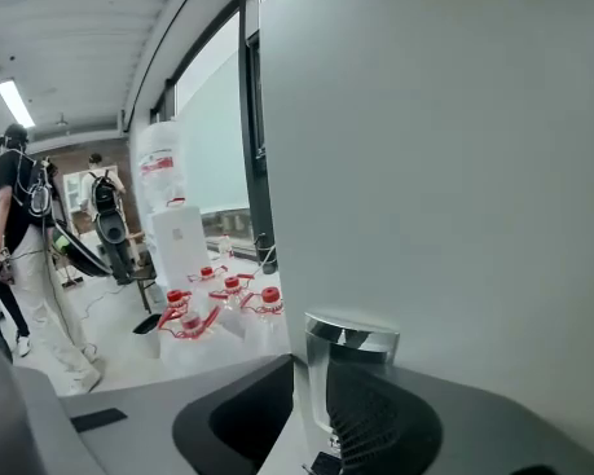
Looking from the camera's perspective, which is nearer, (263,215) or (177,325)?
(177,325)

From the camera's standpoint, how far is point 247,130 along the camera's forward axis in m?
1.127

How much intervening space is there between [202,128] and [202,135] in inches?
2.47

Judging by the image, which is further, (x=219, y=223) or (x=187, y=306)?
(x=219, y=223)

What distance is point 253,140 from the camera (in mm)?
1146

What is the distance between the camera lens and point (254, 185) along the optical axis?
1.202 metres

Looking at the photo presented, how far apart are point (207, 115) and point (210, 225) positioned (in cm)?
111.1

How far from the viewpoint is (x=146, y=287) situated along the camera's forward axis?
1533 millimetres

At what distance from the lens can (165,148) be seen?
0.927 m

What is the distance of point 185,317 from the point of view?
55.5 centimetres

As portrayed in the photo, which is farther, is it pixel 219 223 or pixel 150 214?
pixel 219 223

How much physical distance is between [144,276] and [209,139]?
52.91 inches

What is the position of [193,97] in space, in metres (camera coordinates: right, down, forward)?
(-1.105, -1.498, 1.752)

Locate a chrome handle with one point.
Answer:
(351,337)

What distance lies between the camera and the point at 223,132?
4.934ft

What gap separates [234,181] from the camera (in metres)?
1.540

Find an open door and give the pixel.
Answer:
[485,181]

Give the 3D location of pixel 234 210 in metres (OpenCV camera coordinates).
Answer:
(-0.536, -0.239, 1.661)

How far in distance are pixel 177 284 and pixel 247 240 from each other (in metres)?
0.732
